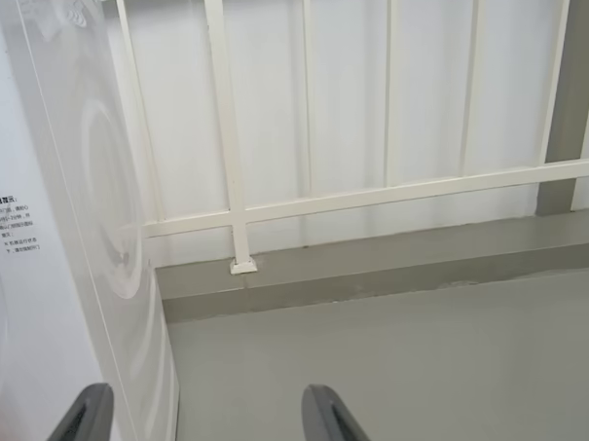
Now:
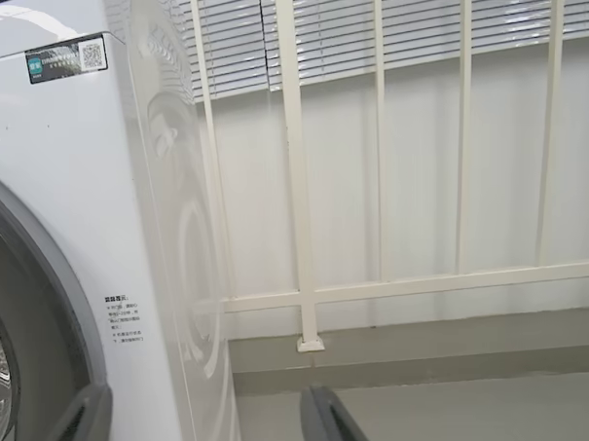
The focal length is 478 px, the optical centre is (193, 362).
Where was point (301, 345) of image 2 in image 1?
[234, 267]
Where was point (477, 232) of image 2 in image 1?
[405, 143]
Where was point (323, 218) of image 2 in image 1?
[251, 131]
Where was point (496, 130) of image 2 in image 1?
[424, 33]
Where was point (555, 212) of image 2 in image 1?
[479, 121]
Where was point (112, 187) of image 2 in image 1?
out of view
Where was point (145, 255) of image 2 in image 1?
[31, 147]
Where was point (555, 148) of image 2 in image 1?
[480, 52]
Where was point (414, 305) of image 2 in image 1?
[344, 222]
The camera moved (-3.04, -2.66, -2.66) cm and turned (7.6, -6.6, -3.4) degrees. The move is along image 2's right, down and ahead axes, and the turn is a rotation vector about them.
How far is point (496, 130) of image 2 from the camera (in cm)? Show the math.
Same point in image 1: (424, 33)
Lens distortion: too large to triangulate
Depth by eye ≈ 120.9 cm
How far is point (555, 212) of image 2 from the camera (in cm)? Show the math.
Same point in image 1: (479, 121)
Lens distortion: too large to triangulate
Depth by eye ≈ 124.5 cm
